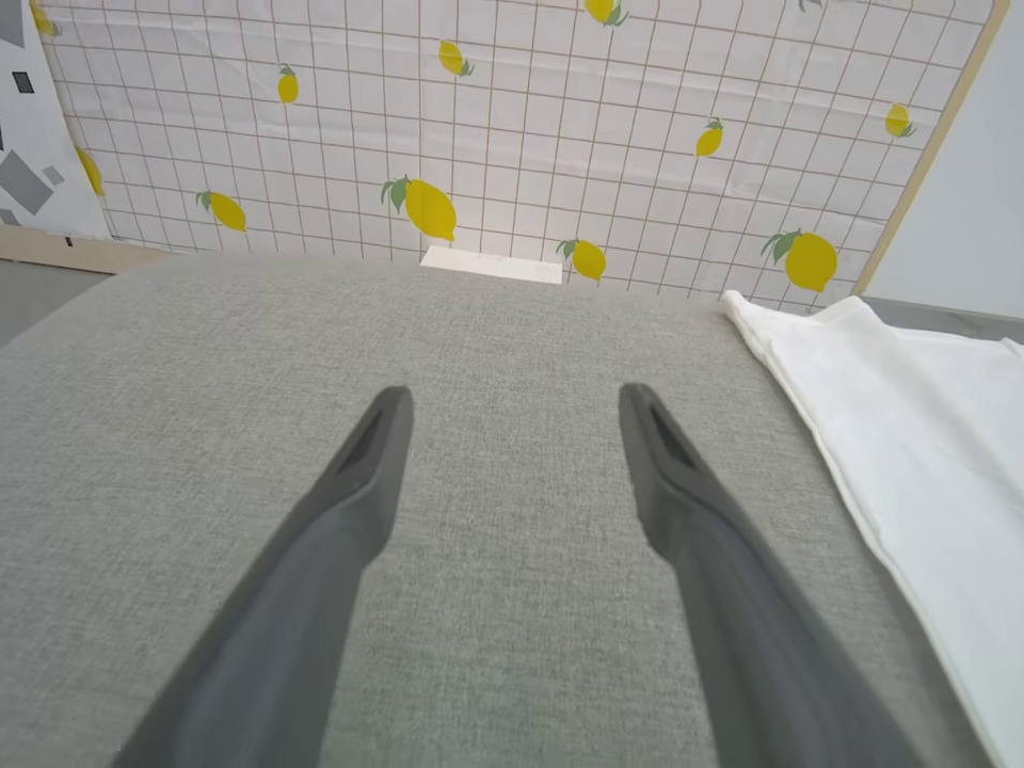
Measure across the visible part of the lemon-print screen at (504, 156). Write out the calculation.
Real size ≈ 126.3 cm
Edge pixels: (91, 156), (931, 156)
Apparent size = 931 - 91 = 840 px
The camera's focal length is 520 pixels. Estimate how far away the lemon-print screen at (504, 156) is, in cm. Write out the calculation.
Distance = focal length · real size / apparent size = 520 · 126.3 / 840 = 78.2 cm
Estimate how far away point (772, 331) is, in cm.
29.7
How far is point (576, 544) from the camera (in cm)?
17.5
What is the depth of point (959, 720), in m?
0.135
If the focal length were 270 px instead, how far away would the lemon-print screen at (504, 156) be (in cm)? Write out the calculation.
Distance = focal length · real size / apparent size = 270 · 126.3 / 840 = 40.6 cm
